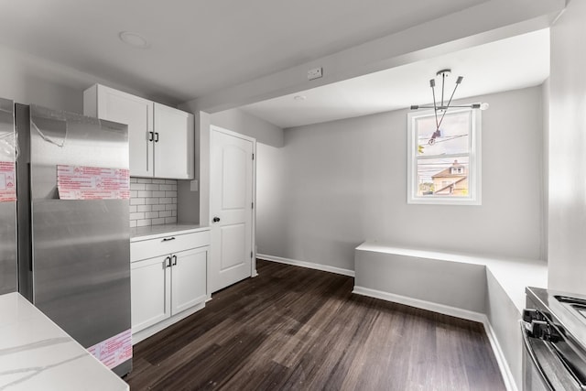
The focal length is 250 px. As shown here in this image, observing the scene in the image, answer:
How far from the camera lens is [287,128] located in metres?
4.36

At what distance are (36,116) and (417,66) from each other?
9.11ft

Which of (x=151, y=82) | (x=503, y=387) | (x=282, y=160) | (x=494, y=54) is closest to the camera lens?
(x=503, y=387)

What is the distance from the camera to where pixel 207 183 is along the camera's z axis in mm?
2930

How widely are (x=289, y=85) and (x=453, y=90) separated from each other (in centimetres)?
188

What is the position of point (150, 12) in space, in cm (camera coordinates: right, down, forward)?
(-88, -113, 152)

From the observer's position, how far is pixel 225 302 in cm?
286

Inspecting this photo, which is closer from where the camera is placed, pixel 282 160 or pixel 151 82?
pixel 151 82

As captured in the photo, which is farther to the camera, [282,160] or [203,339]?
[282,160]

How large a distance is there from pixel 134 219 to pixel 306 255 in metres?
2.63

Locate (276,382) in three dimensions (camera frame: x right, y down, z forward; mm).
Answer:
(-115, 1263, 1669)

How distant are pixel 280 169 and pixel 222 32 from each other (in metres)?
2.85

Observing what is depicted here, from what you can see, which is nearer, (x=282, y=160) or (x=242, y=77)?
(x=242, y=77)

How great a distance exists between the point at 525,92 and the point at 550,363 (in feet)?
10.2

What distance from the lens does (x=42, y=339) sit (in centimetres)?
61

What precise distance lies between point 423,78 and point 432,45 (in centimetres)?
101

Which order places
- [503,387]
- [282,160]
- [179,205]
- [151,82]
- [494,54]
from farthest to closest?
1. [282,160]
2. [179,205]
3. [151,82]
4. [494,54]
5. [503,387]

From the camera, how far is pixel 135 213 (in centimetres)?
257

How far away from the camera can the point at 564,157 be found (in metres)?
1.26

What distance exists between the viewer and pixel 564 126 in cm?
126

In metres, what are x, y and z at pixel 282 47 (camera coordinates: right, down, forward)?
(-0.08, -1.13, 1.88)

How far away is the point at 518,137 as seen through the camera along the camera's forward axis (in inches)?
108

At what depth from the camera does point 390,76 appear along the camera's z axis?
2430 millimetres
